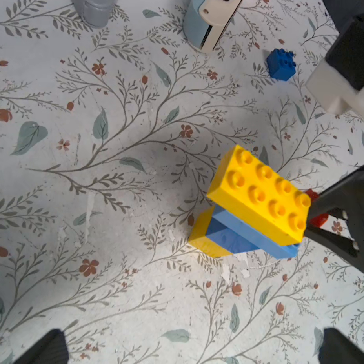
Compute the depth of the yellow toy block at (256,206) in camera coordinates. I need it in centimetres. 15.8 centimetres or so.
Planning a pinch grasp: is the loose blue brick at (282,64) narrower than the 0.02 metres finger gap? no
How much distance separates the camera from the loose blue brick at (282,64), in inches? 14.4 inches or so.
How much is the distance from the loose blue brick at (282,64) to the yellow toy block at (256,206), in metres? Close to 0.285 metres.
